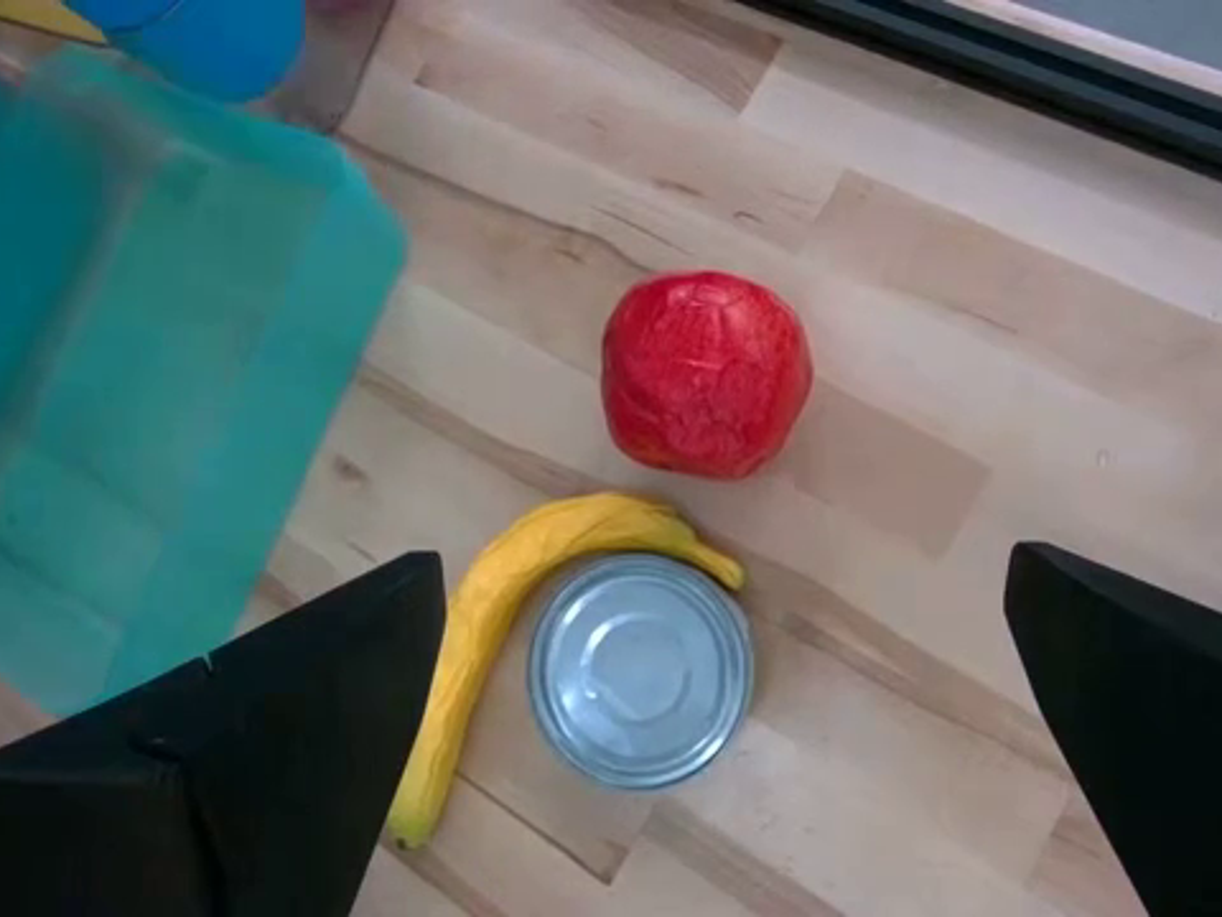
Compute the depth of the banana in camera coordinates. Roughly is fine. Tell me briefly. 0.33 m from the camera.
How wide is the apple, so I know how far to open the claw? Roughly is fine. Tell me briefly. Approximately 0.07 m.
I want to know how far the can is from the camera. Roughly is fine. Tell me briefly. 0.31 m or so.
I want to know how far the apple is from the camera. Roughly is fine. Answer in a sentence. The camera is 0.28 m from the apple.
